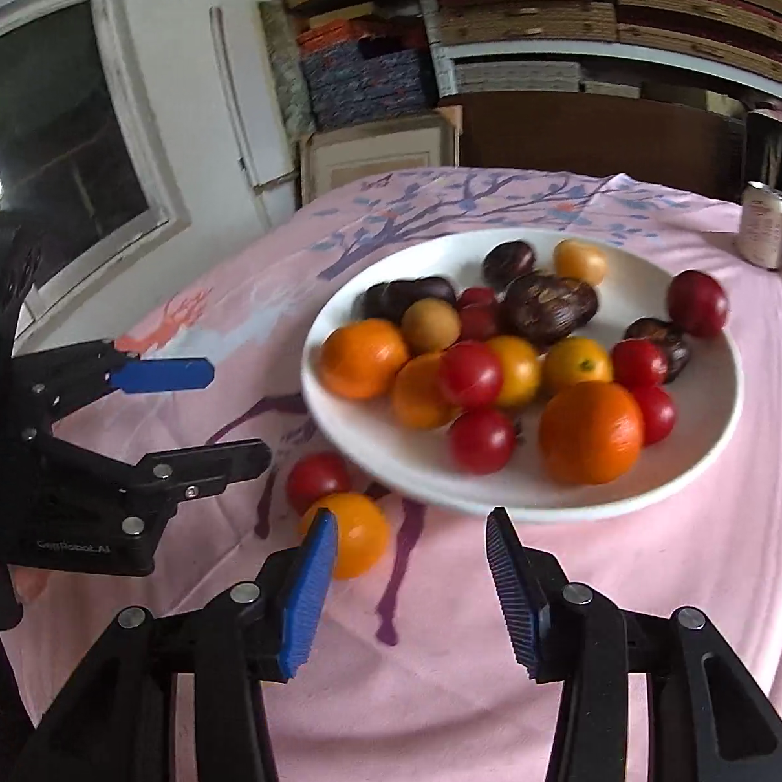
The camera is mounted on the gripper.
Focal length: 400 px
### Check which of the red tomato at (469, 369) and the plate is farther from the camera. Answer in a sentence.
The plate is deeper.

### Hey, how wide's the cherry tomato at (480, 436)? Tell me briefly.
Approximately 1 in.

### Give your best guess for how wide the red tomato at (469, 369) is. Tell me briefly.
1 in or so.

